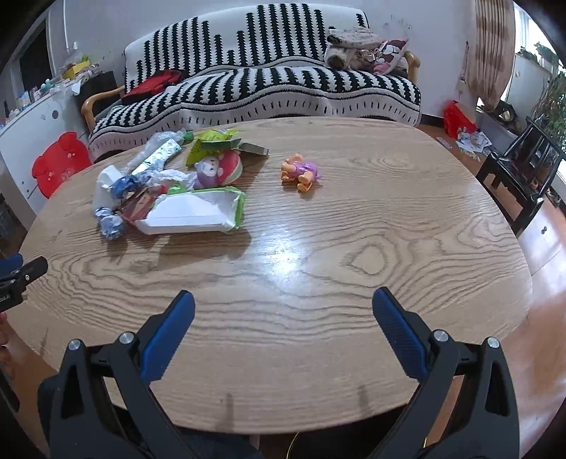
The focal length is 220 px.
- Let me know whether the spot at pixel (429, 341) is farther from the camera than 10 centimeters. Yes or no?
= No.
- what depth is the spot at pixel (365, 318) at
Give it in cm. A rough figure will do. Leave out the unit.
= 18
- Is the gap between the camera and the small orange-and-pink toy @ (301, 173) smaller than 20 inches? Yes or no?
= Yes.
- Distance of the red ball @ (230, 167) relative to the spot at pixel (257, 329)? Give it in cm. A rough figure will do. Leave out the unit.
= 20
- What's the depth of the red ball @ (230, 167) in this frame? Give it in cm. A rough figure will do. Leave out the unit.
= 28
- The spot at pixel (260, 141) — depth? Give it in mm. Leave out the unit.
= 385
